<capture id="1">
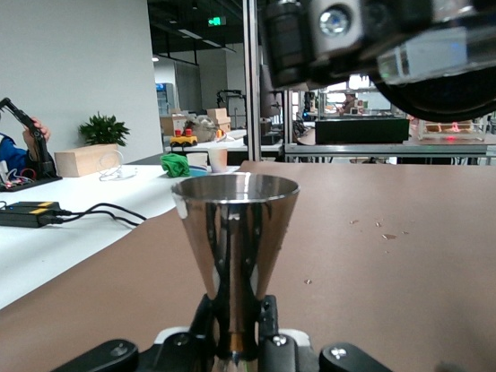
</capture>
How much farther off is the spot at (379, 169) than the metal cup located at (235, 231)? About 1.005 m
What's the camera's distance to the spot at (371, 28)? About 0.151 m
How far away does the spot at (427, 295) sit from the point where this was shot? About 0.392 m
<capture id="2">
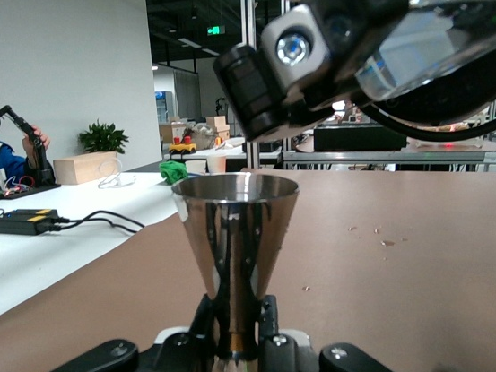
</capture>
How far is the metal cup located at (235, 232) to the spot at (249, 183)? About 0.039 m
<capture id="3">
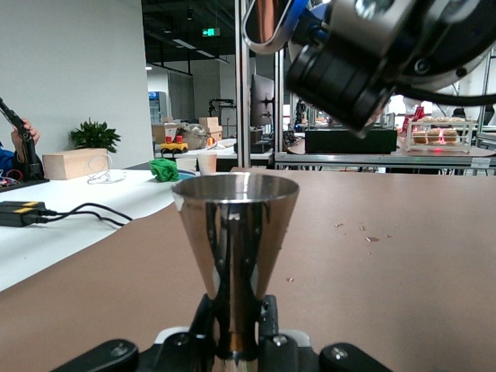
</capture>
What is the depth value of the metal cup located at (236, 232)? About 0.112 m
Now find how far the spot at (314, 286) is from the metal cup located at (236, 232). About 0.342 m
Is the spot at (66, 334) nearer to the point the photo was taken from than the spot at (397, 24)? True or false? False
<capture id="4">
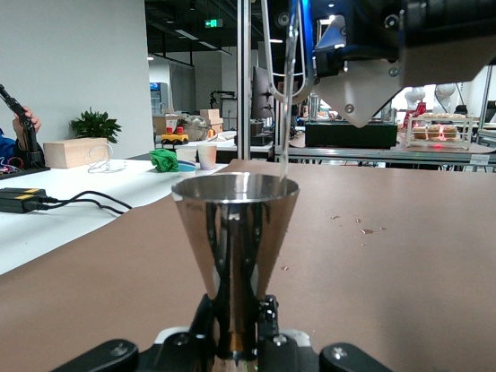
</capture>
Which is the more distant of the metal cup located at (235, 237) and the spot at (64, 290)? The spot at (64, 290)
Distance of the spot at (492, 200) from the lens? About 0.793 m
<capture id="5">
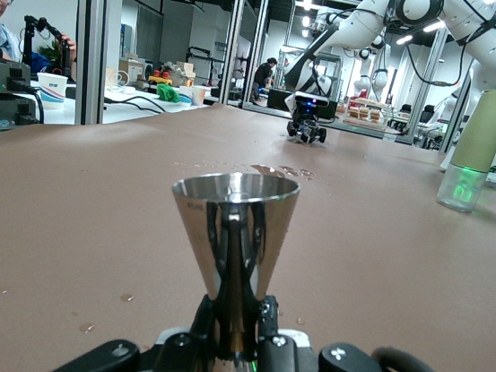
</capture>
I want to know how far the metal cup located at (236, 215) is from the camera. About 0.112 m
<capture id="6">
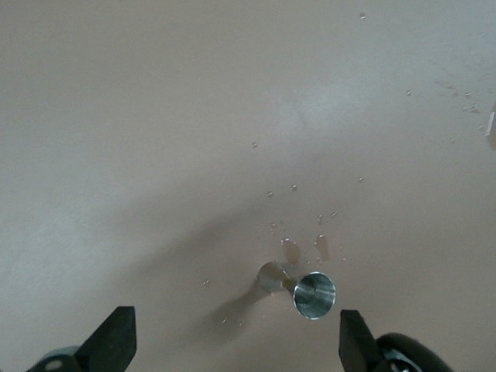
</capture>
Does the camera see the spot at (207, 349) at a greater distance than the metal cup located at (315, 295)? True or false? True
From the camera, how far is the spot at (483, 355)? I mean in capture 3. About 0.293 m
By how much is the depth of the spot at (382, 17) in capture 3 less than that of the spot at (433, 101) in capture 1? 0.032 m
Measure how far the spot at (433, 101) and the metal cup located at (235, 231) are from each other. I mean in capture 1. About 0.160 m
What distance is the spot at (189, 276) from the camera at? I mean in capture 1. About 0.469 m
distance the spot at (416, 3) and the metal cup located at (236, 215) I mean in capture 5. About 1.093 m
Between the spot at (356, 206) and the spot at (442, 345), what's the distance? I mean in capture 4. About 0.461 m
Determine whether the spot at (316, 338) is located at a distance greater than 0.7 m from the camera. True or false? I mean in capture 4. False
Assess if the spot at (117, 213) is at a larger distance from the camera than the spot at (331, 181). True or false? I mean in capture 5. False
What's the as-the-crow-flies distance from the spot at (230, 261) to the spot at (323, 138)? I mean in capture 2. About 1.827 m
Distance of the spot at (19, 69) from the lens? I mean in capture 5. About 0.650 m
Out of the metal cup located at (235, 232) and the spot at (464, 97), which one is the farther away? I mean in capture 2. The spot at (464, 97)
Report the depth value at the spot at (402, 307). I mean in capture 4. About 0.363 m
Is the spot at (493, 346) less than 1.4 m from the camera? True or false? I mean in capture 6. True
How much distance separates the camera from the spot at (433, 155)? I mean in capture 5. About 1.519 m
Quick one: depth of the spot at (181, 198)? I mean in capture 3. About 0.116 m
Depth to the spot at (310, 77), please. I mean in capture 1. About 0.176 m
